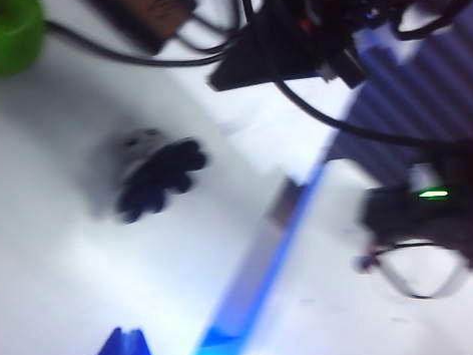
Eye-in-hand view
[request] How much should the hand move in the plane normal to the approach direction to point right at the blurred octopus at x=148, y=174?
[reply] Left 0.013 meters / down 0.120 meters.
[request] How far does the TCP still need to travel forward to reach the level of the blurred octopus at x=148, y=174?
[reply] About 0.259 meters.
